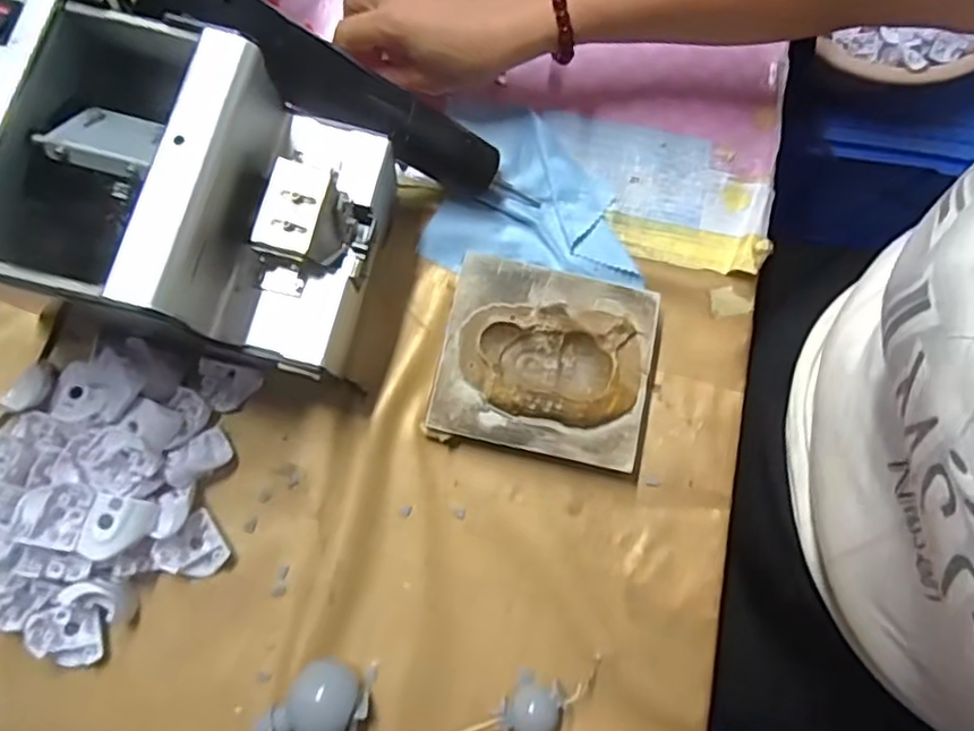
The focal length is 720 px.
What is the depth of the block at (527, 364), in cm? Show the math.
Endpoints: (443, 343), (651, 383)
Actual size ≈ 11.9 cm
Size in pixels = √((651 − 443)² + (383 − 343)²) = 212 px
Distance from the camera = focal length × actual size / size in pixels = 720 × 11.9 / 212 = 40.4 cm
